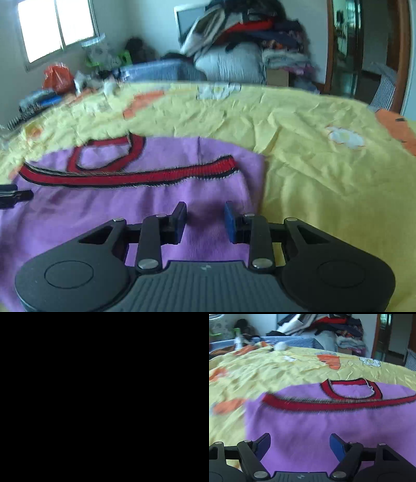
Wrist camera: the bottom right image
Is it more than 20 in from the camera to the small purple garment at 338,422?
No
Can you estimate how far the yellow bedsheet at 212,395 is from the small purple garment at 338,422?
About 31 cm
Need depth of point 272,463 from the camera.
About 16 cm
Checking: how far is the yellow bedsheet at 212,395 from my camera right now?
About 27 cm
